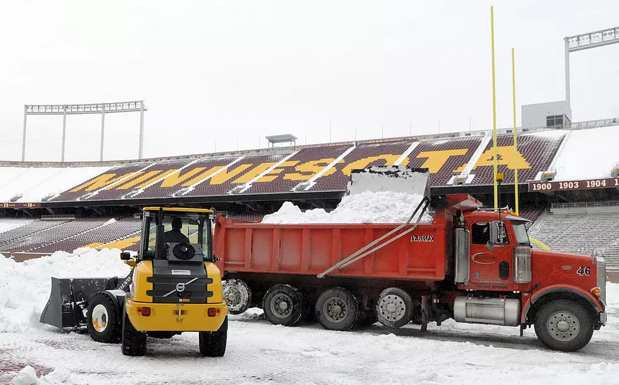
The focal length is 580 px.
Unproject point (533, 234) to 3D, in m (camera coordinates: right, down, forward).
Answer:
(10.99, 2.08, 28.34)

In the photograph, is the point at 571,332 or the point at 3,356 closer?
the point at 3,356

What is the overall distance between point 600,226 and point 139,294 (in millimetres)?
25442

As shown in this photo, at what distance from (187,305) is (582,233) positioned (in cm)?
2404

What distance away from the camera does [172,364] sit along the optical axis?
27.6ft

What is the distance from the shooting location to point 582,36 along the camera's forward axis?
44.6 m

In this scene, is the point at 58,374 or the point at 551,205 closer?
the point at 58,374

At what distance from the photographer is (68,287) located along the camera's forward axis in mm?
10586

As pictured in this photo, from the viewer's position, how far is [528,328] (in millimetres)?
13570

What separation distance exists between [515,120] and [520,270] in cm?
1270

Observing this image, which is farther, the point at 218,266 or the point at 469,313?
the point at 218,266

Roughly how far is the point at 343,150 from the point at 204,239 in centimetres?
3638

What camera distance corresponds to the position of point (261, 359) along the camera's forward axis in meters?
9.09

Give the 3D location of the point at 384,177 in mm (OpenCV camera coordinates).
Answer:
(1874, -364, 14461)

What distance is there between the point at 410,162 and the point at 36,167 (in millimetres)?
39281

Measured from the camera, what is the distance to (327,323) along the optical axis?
12758 mm

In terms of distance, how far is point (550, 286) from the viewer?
1087cm

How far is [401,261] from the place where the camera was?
39.6 ft

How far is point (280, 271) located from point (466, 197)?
178 inches

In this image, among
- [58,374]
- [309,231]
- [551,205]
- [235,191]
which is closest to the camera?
[58,374]

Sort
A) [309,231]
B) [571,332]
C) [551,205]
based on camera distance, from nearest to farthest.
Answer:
[571,332]
[309,231]
[551,205]

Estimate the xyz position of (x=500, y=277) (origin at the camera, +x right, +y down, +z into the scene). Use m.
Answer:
(3.76, 1.67, 11.38)

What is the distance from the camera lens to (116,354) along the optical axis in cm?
888
